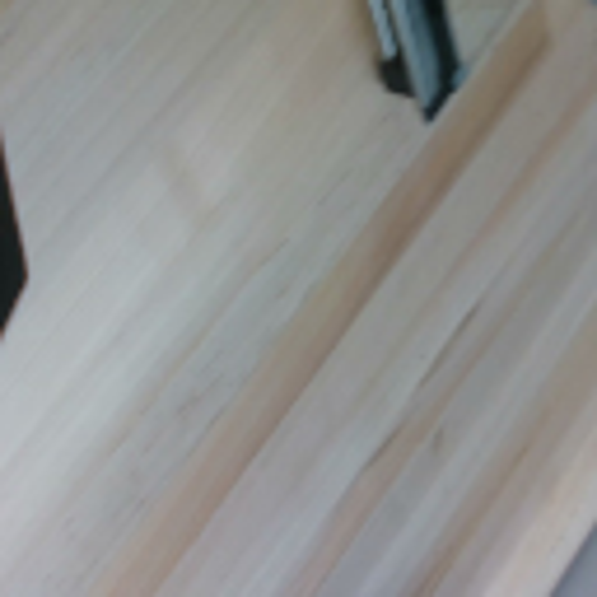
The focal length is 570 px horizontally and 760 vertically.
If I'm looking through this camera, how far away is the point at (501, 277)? Maybe 40.4 cm.
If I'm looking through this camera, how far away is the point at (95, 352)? Maybe 28.1 cm.
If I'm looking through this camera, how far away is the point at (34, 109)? Maybe 24.4 cm.
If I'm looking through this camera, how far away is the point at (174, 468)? Maybe 31.9 cm.
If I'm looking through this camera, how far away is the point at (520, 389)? Maybe 44.6 cm.
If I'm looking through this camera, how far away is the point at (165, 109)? Maybe 26.8 cm.
